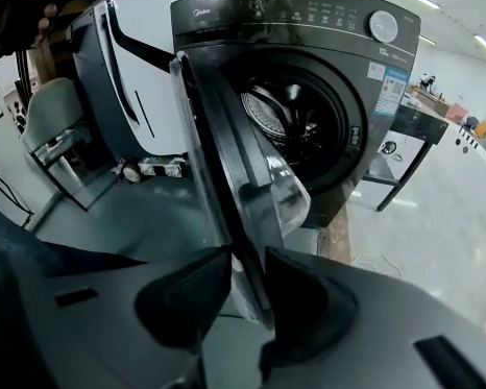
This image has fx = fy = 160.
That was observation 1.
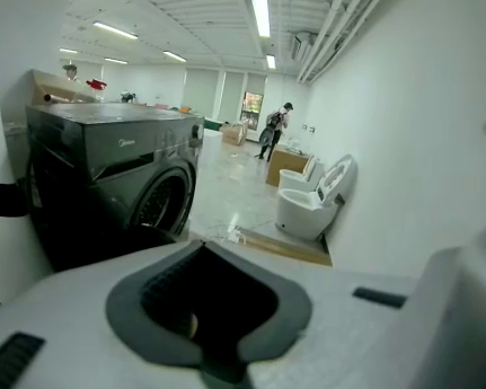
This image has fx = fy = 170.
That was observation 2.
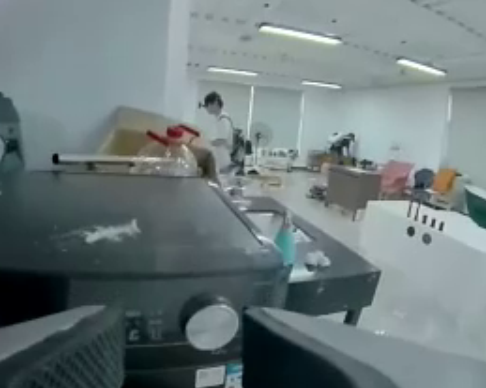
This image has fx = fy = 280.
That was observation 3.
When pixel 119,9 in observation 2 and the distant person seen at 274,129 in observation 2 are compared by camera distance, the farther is the distant person seen at 274,129 in observation 2.
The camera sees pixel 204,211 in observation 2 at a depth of 1979 millimetres.
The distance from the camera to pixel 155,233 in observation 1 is 781 millimetres.
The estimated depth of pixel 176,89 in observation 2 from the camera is 4286 millimetres.
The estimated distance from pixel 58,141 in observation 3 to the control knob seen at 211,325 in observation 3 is 1600 millimetres.
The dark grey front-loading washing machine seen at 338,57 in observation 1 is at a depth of 208 millimetres.
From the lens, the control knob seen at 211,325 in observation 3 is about 302 millimetres away.
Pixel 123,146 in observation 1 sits 755 millimetres from the camera.
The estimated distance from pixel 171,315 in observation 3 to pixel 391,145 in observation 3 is 6089 millimetres.
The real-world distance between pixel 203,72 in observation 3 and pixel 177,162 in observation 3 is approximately 4542 millimetres.
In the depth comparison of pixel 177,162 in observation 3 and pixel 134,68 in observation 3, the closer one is pixel 177,162 in observation 3.
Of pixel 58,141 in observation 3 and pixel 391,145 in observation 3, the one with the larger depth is pixel 391,145 in observation 3.
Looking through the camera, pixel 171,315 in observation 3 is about 299 millimetres away.
